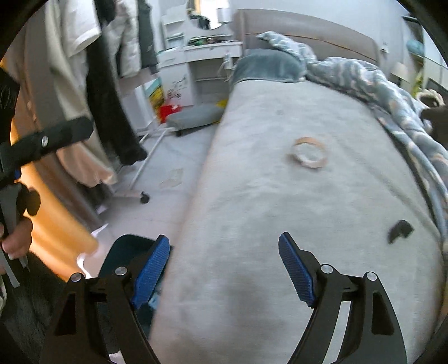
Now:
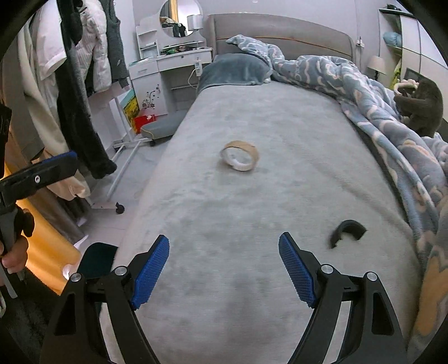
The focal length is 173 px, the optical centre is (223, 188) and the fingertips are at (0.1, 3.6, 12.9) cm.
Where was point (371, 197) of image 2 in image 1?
[412, 202]
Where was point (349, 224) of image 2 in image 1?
[402, 224]
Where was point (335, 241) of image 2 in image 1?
[394, 238]
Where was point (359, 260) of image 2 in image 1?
[407, 255]
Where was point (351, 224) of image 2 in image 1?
[404, 223]
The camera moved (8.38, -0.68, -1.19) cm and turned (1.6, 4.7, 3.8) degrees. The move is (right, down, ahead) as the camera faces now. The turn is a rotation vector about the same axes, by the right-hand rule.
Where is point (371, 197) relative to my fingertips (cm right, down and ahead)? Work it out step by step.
Match in image 1: (412, 202)
Lens distortion: too large to triangulate
Depth by eye ≈ 19.7 cm
Right of the camera ≈ 23.2 cm
Down from the camera ≈ 1.4 cm
Offset = (right, down, depth) - fingertips = (23.2, 1.4, 19.7) - (0.1, 3.6, 12.9) = (23.1, -2.2, 6.8) cm
If I closed now, would that point be between the fingertips? no
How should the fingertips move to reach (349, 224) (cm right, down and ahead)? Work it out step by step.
Match in image 1: (402, 224)
Lens distortion: too large to triangulate
Depth by eye ≈ 16.2 cm
Right of the camera ≈ 14.9 cm
Down from the camera ≈ 4.3 cm
Offset = (right, down, depth) - fingertips = (14.9, 4.3, 16.2) - (0.1, 3.6, 12.9) = (14.8, 0.7, 3.3) cm
If I closed now, would that point be between the fingertips? no
